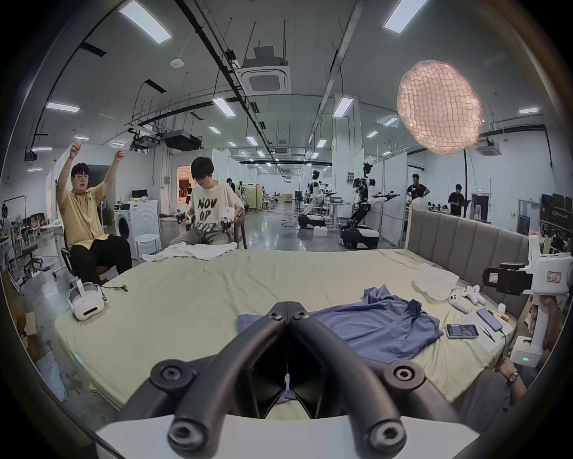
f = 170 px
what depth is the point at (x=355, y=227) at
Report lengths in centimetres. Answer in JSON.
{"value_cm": 288.6}

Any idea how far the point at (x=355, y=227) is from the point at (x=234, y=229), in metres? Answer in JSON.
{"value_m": 2.192}

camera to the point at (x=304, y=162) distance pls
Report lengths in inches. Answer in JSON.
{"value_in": 292.5}

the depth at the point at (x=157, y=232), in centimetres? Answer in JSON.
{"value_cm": 219.0}

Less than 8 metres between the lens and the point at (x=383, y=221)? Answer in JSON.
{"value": true}

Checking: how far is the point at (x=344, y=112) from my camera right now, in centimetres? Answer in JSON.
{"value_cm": 397.6}

